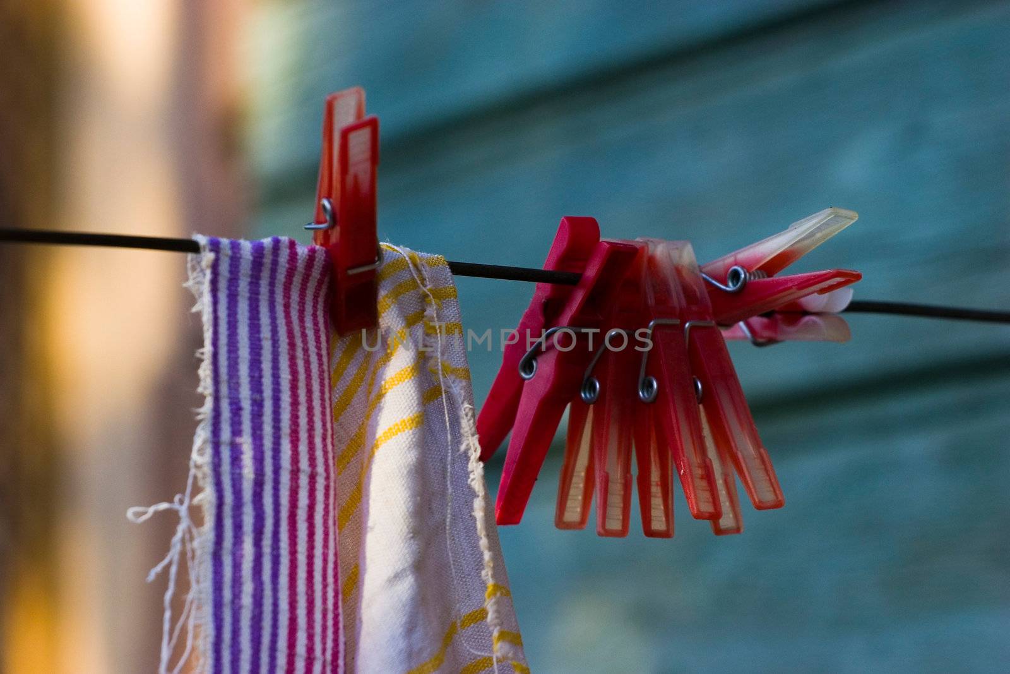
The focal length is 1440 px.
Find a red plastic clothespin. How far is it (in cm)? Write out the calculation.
Position in the image: (605, 417)
Endpoints: (585, 525), (631, 242)
Size in the image = sqrt((631 - 585)^2 + (525 - 242)^2) = 287 px
True size ≈ 7.1 cm
Depth = focal length * true size / size in the image = 1440 * 7.1 / 287 = 35.6 cm
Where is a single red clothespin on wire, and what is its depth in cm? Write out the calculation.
Position in the image: (558, 374)
Endpoints: (497, 520), (612, 242)
Size in the image = sqrt((612 - 497)^2 + (520 - 242)^2) = 301 px
True size ≈ 7.3 cm
Depth = focal length * true size / size in the image = 1440 * 7.3 / 301 = 34.9 cm
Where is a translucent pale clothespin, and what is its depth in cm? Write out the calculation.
Position in the image: (766, 259)
Endpoints: (711, 302), (856, 215)
Size in the image = sqrt((856 - 711)^2 + (302 - 215)^2) = 169 px
True size ≈ 4.2 cm
Depth = focal length * true size / size in the image = 1440 * 4.2 / 169 = 35.8 cm
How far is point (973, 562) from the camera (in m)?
0.428
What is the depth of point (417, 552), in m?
0.321
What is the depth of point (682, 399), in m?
0.348
